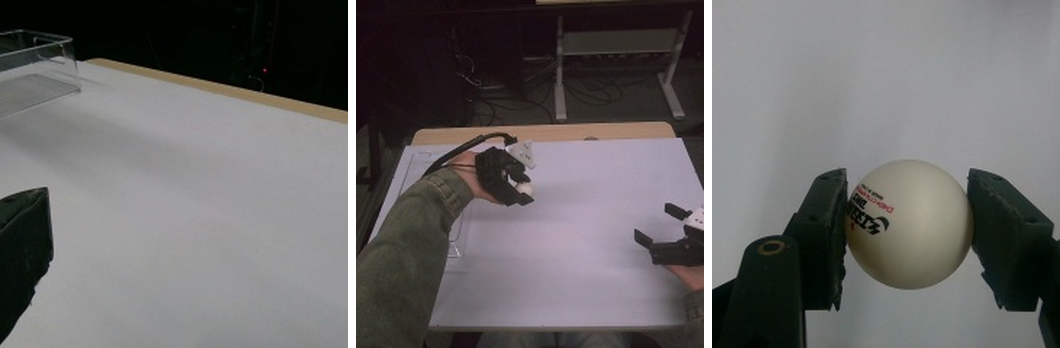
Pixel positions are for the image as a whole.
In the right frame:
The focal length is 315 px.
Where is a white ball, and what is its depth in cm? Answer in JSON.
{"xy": [908, 222], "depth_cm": 7.5}
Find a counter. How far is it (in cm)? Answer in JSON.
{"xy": [1008, 87], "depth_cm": 26.6}
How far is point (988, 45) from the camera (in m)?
0.276
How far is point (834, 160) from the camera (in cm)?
27.8
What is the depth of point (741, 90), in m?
0.309
